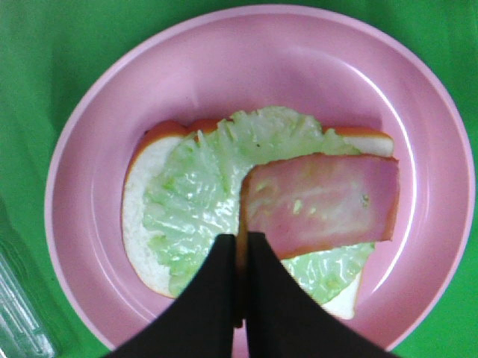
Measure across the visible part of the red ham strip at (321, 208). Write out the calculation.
Actual span ~ 4.5 cm
Endpoints: (312, 154), (329, 248)
Span in the image = sqrt((329 - 312)**2 + (248 - 154)**2) = 96 px
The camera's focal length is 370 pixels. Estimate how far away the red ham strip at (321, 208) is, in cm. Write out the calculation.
Distance = focal length * actual span / span in the image = 370 * 4.5 / 96 = 17.3 cm
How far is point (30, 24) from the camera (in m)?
0.17
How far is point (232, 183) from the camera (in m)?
0.18
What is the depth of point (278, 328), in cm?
6.8
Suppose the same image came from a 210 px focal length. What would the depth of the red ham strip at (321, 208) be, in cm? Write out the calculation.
Distance = focal length * actual span / span in the image = 210 * 4.5 / 96 = 9.8 cm
